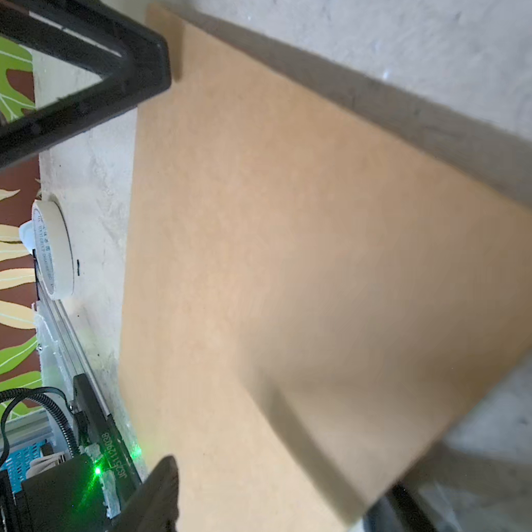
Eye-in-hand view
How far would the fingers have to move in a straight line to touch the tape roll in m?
0.311
